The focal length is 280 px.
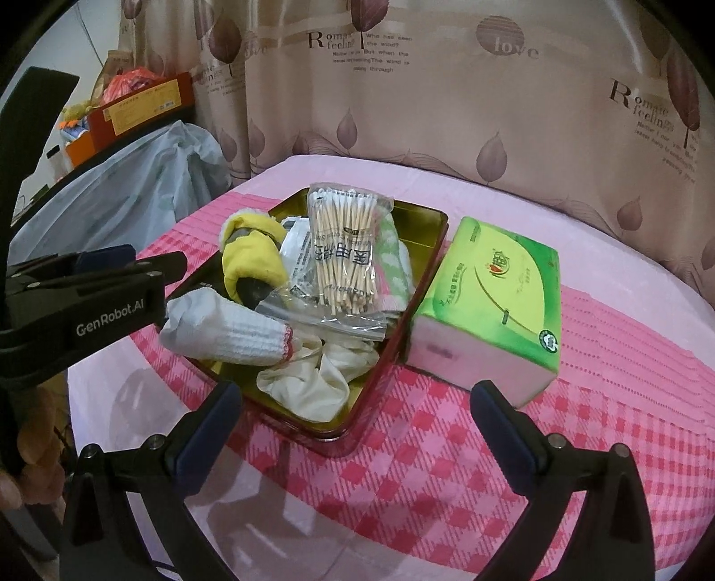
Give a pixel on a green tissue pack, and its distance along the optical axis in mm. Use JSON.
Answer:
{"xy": [496, 300], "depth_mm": 150}

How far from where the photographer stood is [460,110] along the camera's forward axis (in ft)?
1.13

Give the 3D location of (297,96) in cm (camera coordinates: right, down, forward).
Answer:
(-13.0, -45.2, 46.9)

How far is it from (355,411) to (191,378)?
0.15 metres

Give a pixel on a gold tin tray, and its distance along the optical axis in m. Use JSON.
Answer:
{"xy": [427, 221], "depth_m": 0.270}

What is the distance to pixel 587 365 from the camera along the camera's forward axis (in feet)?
0.58

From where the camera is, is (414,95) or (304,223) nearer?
(304,223)

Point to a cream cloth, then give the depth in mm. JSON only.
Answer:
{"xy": [313, 380], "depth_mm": 164}

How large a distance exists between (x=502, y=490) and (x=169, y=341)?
21.5 centimetres

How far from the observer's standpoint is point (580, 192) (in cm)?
31.6

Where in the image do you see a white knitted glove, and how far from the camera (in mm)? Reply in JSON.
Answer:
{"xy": [233, 331], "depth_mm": 137}

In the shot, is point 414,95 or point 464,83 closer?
point 464,83

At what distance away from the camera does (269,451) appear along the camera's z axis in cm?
15.3

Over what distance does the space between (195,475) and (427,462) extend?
0.13 m

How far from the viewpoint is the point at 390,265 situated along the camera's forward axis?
179mm

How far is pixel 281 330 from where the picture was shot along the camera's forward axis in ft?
0.51

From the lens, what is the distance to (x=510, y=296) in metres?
0.15

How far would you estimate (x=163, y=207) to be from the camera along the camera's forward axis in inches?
24.53

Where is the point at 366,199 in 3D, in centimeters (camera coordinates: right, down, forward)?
(0.7, -7.5, 19.1)

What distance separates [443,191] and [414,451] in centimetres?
37.7

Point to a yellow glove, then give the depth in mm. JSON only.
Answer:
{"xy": [253, 259], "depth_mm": 171}

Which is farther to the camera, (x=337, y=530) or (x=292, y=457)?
(x=292, y=457)
